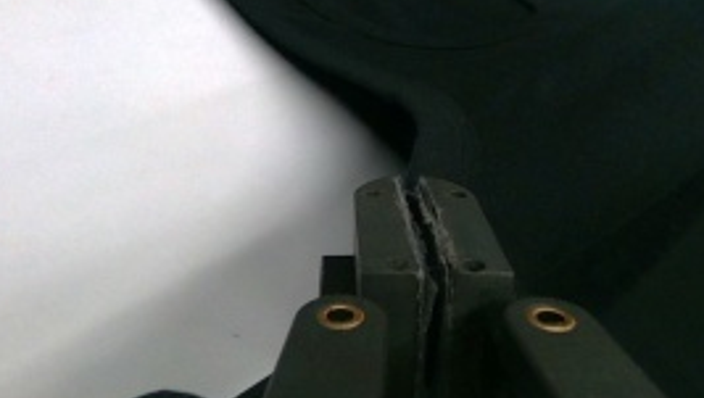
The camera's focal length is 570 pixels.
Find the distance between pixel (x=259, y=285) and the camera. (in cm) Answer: About 18.4 centimeters.
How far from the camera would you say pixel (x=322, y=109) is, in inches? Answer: About 9.5 inches.
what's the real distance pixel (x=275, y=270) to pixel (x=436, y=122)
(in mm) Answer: About 80 millimeters.
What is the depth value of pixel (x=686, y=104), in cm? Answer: About 28.0 centimeters.
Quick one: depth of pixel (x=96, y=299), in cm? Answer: About 16.7 centimeters.
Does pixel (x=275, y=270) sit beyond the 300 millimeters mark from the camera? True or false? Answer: False.
